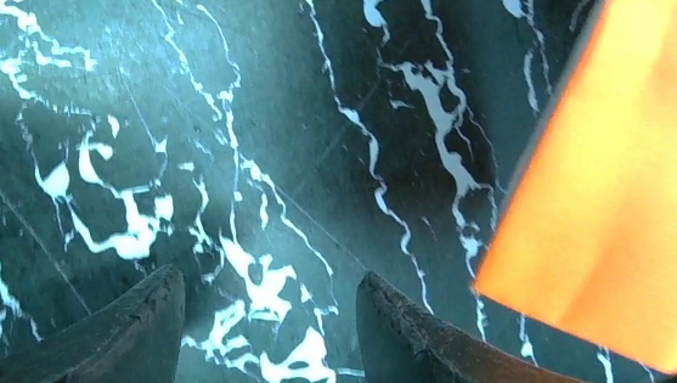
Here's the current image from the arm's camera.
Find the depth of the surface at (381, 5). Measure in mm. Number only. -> 203
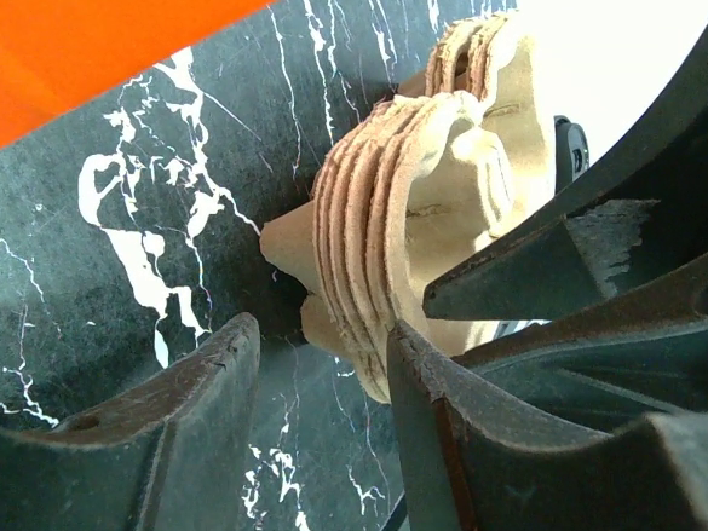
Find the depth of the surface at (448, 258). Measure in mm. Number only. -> 231
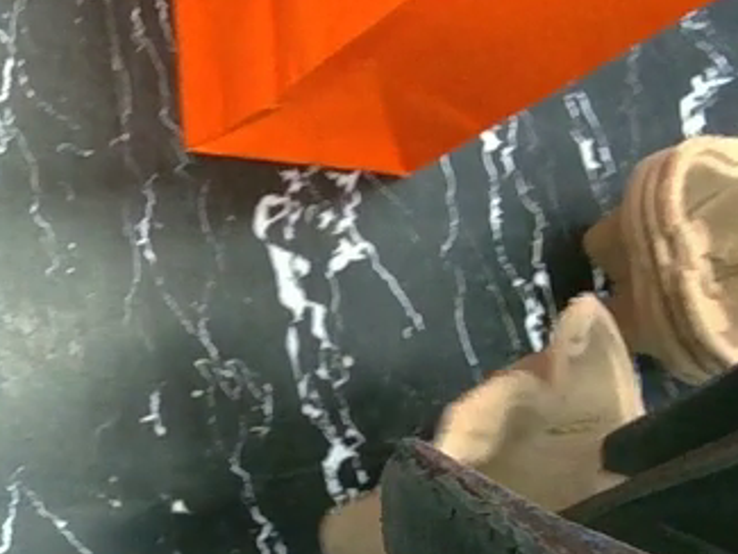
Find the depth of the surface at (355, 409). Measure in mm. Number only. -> 407
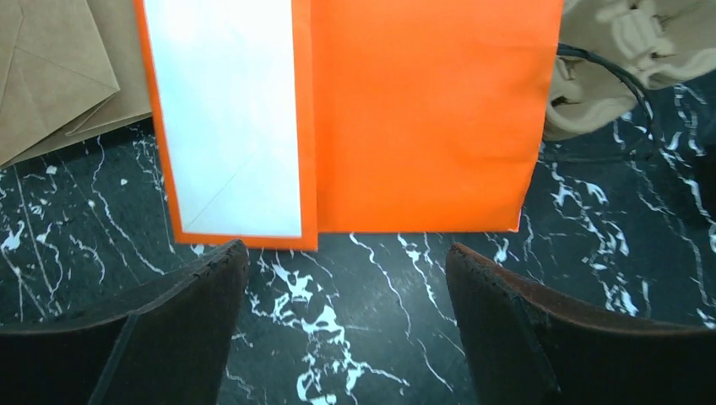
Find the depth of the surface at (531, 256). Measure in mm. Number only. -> 327
